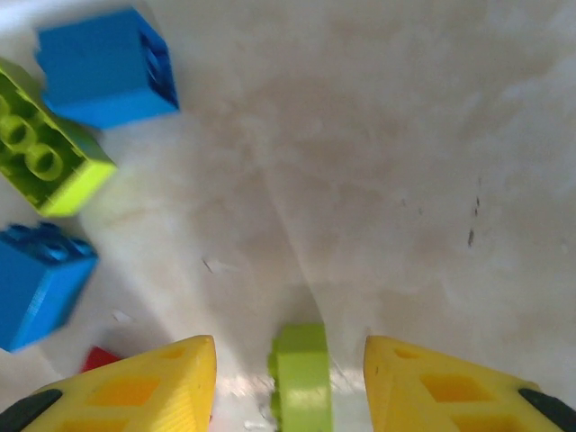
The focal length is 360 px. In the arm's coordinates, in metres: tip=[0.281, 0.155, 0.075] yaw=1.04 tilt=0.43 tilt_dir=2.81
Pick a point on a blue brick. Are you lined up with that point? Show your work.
Blue brick: at (47, 265)
Spot straight below the gripper: (302, 293)
Offset right in the image ≈ -0.097 m
Offset up in the image ≈ 0.016 m
Image right, in the arm's axes = (cos(yaw), sin(yaw)) = (cos(1.04), sin(1.04)) = (0.506, 0.862)
Image up, in the arm's axes = (-sin(yaw), cos(yaw)) = (-0.862, 0.506)
Move = offset right × image right + offset up × image up = -0.097 × (0.506, 0.862) + 0.016 × (-0.862, 0.506) = (-0.063, -0.076) m
Goal = tip + move = (0.281, 0.155) + (-0.063, -0.076) = (0.218, 0.079) m
Length of the move = √((-0.063)² + (-0.076)²) = 0.099 m
Lined up (within 0.02 m)? 0.099 ≥ 0.02, so no
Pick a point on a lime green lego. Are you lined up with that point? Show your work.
Lime green lego: at (52, 161)
Spot straight below the gripper: (302, 293)
Offset right in the image ≈ -0.103 m
Offset up in the image ≈ 0.058 m
Image right, in the arm's axes = (cos(yaw), sin(yaw)) = (cos(1.04), sin(1.04)) = (0.506, 0.862)
Image up, in the arm's axes = (-sin(yaw), cos(yaw)) = (-0.862, 0.506)
Move = offset right × image right + offset up × image up = -0.103 × (0.506, 0.862) + 0.058 × (-0.862, 0.506) = (-0.102, -0.059) m
Goal = tip + move = (0.281, 0.155) + (-0.102, -0.059) = (0.179, 0.096) m
Length of the move = √((-0.102)² + (-0.059)²) = 0.118 m
Lined up (within 0.02 m)? 0.118 ≥ 0.02, so no
